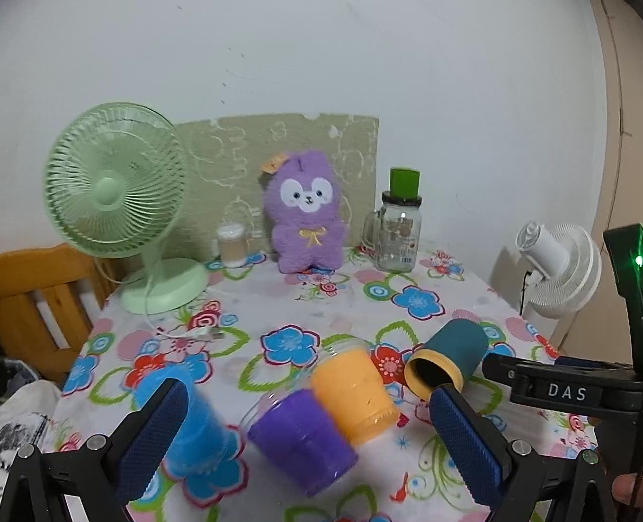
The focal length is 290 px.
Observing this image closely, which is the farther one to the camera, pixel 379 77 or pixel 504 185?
pixel 504 185

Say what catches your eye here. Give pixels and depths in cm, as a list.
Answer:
- blue cup (197, 434): 19.1 cm
- purple ribbed cup (304, 436): 18.4 cm

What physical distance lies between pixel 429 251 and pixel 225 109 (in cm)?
52.2

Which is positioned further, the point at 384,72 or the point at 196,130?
the point at 384,72

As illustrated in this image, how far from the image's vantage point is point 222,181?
0.531 meters

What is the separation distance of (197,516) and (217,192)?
52.6 cm

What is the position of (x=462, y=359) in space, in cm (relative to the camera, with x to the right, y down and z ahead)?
(14.6, 9.6, 26.1)

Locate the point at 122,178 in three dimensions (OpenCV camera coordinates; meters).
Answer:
(-0.238, -0.109, 0.285)

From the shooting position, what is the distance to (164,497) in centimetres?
16.1

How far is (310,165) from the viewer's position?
0.524 m

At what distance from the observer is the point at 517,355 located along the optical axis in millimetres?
330

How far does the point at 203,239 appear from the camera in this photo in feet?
1.857

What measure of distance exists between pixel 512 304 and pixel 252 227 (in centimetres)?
93.2

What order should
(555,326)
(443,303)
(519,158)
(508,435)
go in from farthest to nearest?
(555,326) > (519,158) > (443,303) > (508,435)

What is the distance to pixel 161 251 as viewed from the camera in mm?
451

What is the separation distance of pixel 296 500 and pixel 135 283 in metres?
0.456

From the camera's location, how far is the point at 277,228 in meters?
0.518

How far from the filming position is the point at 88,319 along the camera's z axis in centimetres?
53.6
